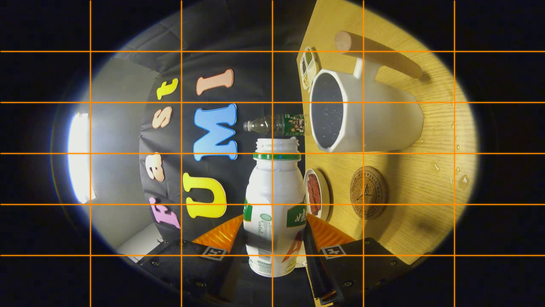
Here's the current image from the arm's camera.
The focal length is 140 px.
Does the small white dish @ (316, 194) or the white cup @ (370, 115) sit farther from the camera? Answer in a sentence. That would be the small white dish.
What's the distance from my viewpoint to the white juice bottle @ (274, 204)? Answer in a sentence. It's 9.6 cm away.
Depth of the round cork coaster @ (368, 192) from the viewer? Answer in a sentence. That's 18.9 cm.
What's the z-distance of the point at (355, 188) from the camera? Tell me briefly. Somewhere near 23.1 cm.
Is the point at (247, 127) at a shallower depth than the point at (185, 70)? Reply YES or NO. YES.
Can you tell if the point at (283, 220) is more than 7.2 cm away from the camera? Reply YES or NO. YES.
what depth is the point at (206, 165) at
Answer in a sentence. The depth is 71.8 cm.
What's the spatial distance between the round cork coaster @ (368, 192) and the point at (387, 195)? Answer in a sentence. I'd say 4.5 cm.
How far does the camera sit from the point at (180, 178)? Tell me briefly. Estimated at 72.0 cm.
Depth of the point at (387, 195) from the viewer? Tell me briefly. Maybe 14.5 cm.
